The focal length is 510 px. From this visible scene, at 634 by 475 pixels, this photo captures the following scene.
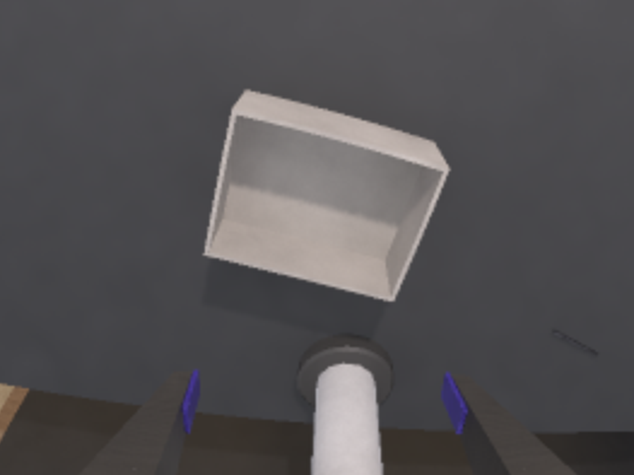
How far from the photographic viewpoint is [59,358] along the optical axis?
48.1cm

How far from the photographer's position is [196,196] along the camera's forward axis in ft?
1.285

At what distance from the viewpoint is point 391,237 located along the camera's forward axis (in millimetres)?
401

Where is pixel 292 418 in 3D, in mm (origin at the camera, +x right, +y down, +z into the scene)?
(-24, 187, 509)

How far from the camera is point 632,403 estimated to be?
492mm

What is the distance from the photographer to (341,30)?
0.330m

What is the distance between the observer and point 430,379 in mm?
477

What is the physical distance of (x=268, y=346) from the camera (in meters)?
0.462

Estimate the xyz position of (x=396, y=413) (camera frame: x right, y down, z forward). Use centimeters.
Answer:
(8.3, 17.9, 50.1)

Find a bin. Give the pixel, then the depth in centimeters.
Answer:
[321,196], 38.6 centimeters

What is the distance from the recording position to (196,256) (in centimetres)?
41.8

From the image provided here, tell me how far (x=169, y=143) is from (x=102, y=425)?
23.44 inches

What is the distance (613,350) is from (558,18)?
0.327 meters
